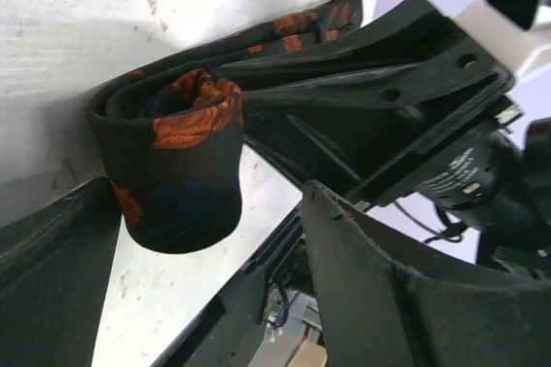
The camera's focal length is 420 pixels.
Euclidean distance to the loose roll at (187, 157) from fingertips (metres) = 0.024
